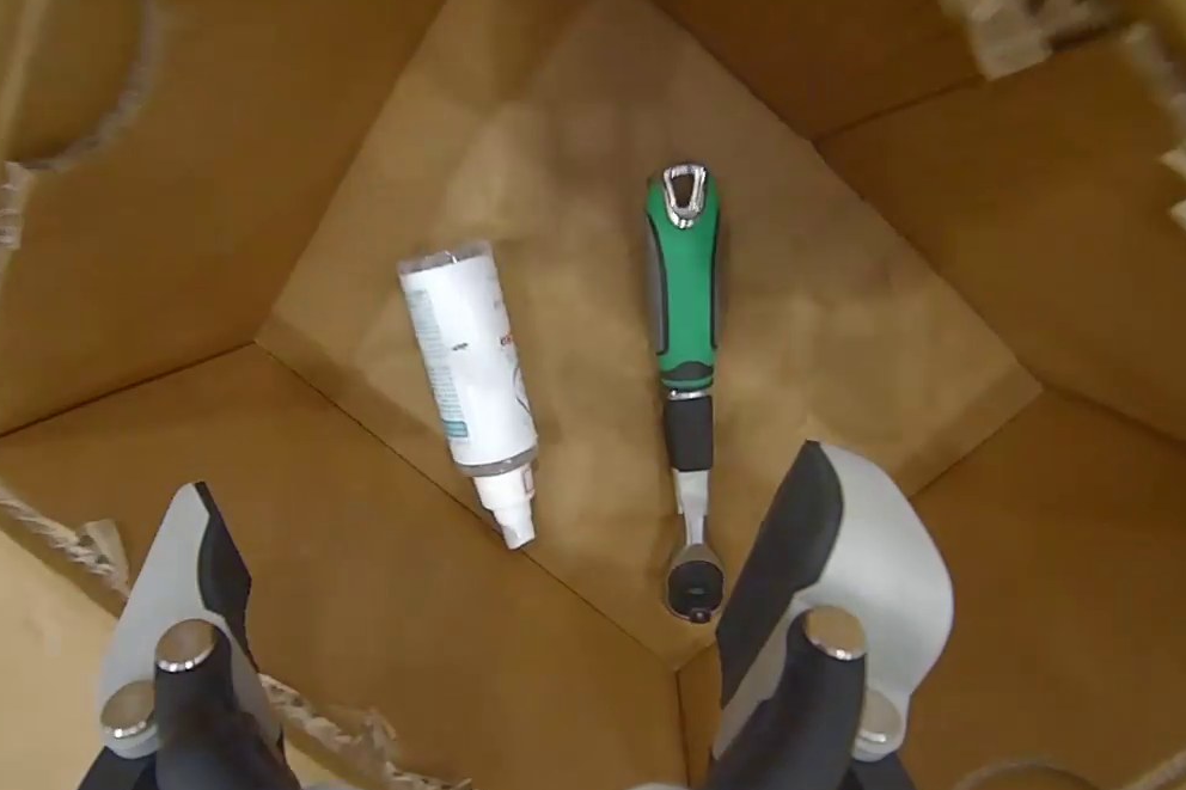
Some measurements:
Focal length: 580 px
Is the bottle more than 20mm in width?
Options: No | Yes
Yes
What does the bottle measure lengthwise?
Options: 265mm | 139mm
139mm
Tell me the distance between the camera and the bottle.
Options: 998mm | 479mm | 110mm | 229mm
229mm
